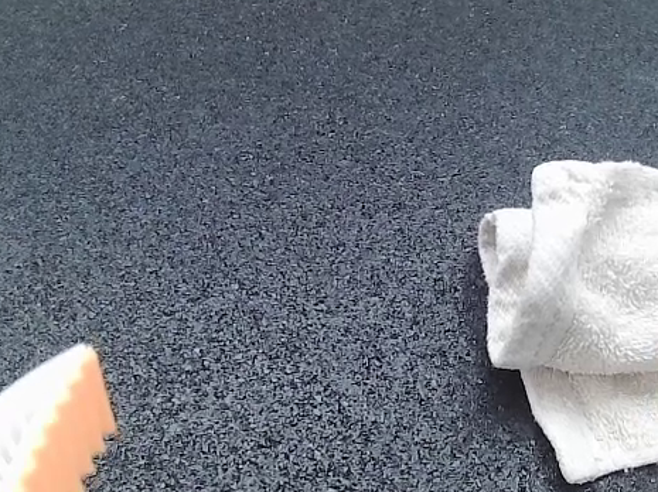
From this vantage point, how far off is the surface at (205,354)? 26.8 cm.
What's the camera depth reading for the surface at (286,400)? 25.8 cm.
Who's farther from the camera here, the surface at (208,43) or the surface at (345,274)? The surface at (208,43).
Is the surface at (645,296) less than 40 cm from the camera? True or false? True.
What is the distance between the camera and the surface at (385,437)? 25.1 cm.
Range to the surface at (624,296)? 24.5 cm.
